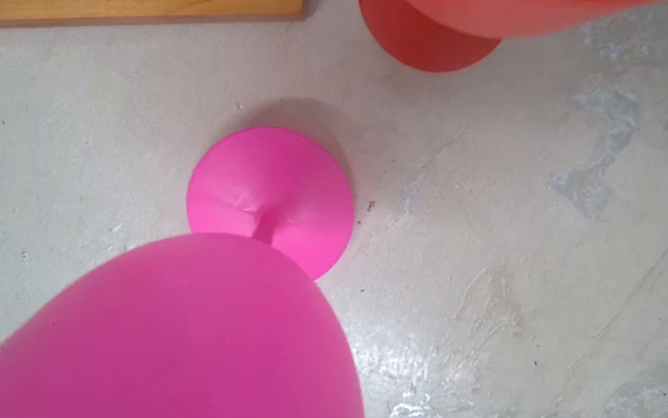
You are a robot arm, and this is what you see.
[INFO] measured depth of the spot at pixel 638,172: 22.6cm
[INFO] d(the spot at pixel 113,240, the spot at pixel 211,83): 8.7cm
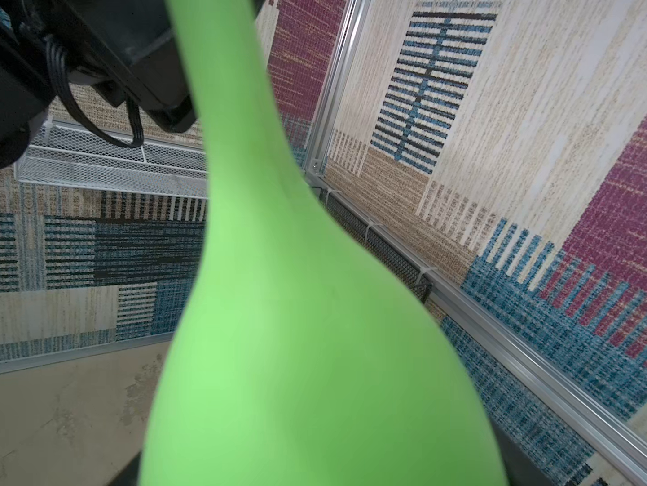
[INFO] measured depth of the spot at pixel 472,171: 43.0cm
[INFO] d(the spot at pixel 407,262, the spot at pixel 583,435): 26.7cm
